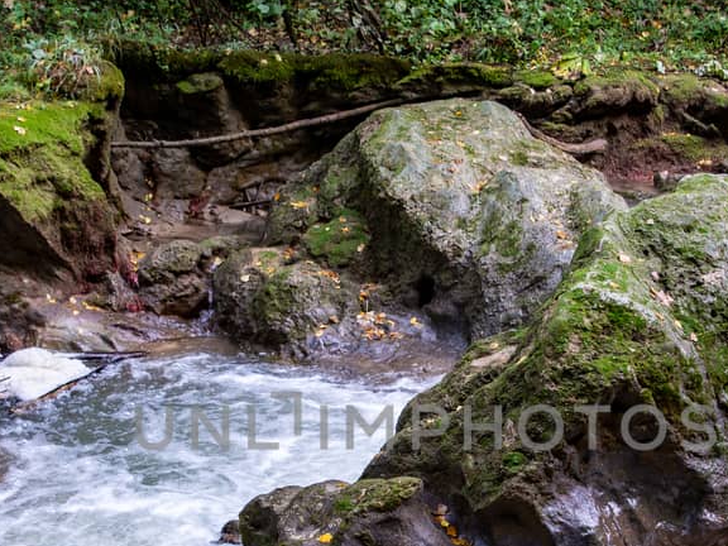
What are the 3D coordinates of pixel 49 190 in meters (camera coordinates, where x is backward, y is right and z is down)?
(-10.60, -2.80, -0.71)

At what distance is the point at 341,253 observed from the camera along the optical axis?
1062cm

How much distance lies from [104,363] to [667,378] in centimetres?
554

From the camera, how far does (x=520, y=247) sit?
9750 mm

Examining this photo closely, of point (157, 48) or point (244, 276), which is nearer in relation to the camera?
point (244, 276)

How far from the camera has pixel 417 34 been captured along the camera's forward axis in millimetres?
13988

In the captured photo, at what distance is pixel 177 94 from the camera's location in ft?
42.7

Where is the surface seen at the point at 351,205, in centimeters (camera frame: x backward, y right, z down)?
(-1097, -10, -61)

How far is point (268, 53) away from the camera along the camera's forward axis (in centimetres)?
1307

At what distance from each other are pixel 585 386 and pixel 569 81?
8.18 m

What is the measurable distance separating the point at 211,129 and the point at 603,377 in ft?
26.5

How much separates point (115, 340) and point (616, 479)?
5.65 m

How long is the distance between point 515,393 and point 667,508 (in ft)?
3.60

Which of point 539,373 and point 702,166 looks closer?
point 539,373

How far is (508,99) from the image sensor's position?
1304 centimetres

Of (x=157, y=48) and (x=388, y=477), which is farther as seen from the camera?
(x=157, y=48)

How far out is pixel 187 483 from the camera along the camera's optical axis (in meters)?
7.84

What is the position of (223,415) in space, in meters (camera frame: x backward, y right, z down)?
(-8.87, -1.09, 1.12)

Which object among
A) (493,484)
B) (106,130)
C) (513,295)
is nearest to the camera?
(493,484)

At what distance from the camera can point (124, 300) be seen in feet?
36.2

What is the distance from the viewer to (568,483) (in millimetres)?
5795

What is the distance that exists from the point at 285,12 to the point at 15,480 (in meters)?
7.91

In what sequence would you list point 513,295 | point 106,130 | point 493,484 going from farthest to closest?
point 106,130 → point 513,295 → point 493,484
